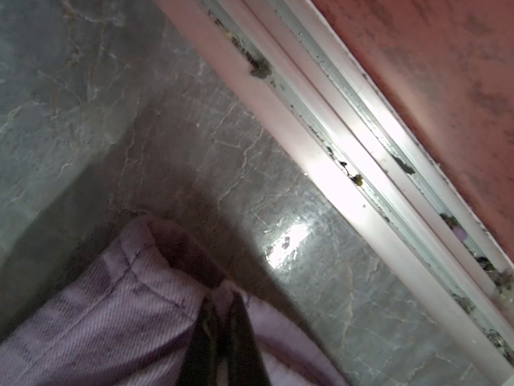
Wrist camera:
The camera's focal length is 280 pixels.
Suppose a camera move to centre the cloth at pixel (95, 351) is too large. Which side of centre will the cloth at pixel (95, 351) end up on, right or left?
Right.
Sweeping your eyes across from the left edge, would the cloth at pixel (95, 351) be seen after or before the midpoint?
Before.
